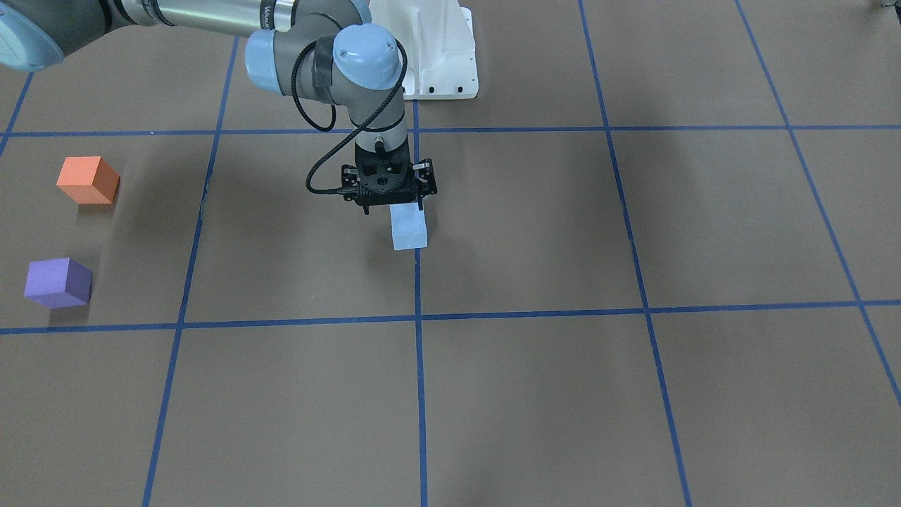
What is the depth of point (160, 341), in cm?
79.9
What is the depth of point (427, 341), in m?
0.817
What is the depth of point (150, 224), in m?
0.882
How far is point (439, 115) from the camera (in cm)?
101.4
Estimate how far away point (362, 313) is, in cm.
83.5
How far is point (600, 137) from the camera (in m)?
1.012
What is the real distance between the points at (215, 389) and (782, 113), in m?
1.254
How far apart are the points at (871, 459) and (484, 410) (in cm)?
62.3
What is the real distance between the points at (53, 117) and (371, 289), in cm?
74.0
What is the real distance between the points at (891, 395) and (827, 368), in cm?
10.3
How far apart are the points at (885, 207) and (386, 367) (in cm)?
102.9
